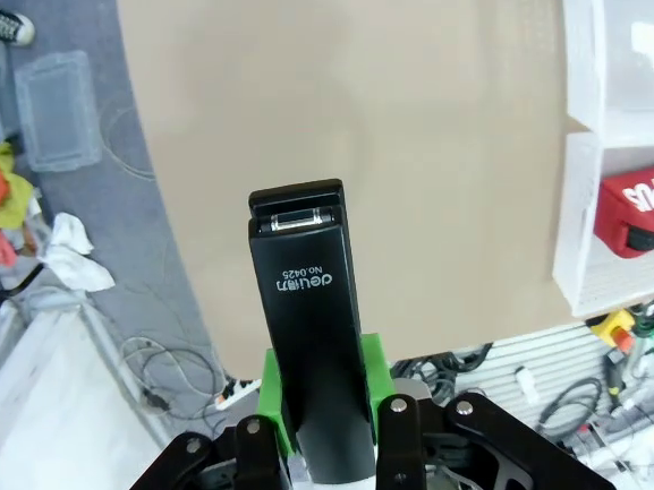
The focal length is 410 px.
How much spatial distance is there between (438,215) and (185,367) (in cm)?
160.2

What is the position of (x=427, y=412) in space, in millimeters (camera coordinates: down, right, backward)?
(46, 28, -106)

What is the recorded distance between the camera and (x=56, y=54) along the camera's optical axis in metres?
1.057

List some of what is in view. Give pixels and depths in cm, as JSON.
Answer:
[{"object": "stapler", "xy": [305, 300], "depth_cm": 11.6}, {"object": "red pouch", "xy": [642, 204], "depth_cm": 38.8}]

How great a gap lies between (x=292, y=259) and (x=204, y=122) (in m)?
0.301

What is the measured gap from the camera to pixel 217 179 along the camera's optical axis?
396mm

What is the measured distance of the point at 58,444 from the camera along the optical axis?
1115mm

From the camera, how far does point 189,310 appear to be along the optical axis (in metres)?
1.581

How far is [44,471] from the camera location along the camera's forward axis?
983 mm

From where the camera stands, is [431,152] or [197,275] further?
[197,275]

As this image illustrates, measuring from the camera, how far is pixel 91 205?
1.337 metres

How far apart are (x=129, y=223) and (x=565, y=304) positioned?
1.382m

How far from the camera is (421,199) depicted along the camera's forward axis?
42.3 centimetres

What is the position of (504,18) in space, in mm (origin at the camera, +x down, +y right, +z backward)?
(-219, 174, -331)

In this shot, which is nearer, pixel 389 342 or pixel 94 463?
pixel 389 342

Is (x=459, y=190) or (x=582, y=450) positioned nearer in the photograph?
(x=459, y=190)

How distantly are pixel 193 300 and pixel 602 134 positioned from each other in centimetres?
150.5

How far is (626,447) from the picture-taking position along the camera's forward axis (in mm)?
865
